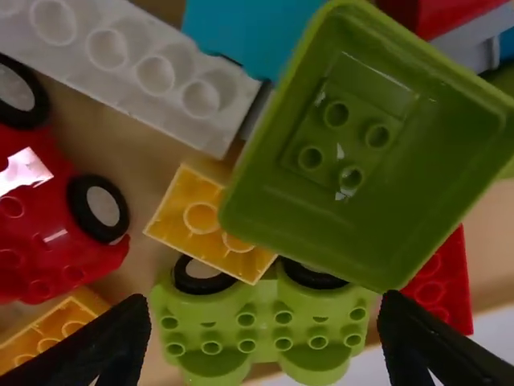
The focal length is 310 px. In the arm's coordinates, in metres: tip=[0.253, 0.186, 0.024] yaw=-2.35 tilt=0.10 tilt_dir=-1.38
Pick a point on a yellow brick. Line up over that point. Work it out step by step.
Yellow brick: at (210, 226)
Going straight down, the gripper lands at: (260, 255)
Error right in the image ≈ -0.018 m
Error up in the image ≈ 0.013 m
Image right, in the arm's axes = (cos(yaw), sin(yaw)) = (cos(-2.35), sin(-2.35)) = (-0.703, -0.711)
Image up, in the arm's axes = (-sin(yaw), cos(yaw)) = (0.711, -0.703)
Move = error right · image right + error up · image up = -0.018 · (-0.703, -0.711) + 0.013 · (0.711, -0.703) = (0.022, 0.004) m
Goal = tip + move = (0.253, 0.186) + (0.022, 0.004) = (0.275, 0.190) m
Length of the move = √(0.022² + 0.004²) = 0.022 m
Lined up to begin with (within 0.02 m)? 0.022 ≥ 0.02, so no
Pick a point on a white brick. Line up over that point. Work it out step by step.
White brick: at (132, 60)
Going straight down, the gripper lands at: (260, 255)
Error right in the image ≈ -0.041 m
Error up in the image ≈ 0.070 m
Image right, in the arm's axes = (cos(yaw), sin(yaw)) = (cos(-2.35), sin(-2.35)) = (-0.703, -0.711)
Image up, in the arm's axes = (-sin(yaw), cos(yaw)) = (0.711, -0.703)
Move = error right · image right + error up · image up = -0.041 · (-0.703, -0.711) + 0.070 · (0.711, -0.703) = (0.079, -0.020) m
Goal = tip + move = (0.253, 0.186) + (0.079, -0.020) = (0.332, 0.166) m
Length of the move = √(0.079² + (-0.020)²) = 0.081 m
Lined up to begin with (within 0.02 m)? 0.081 ≥ 0.02, so no
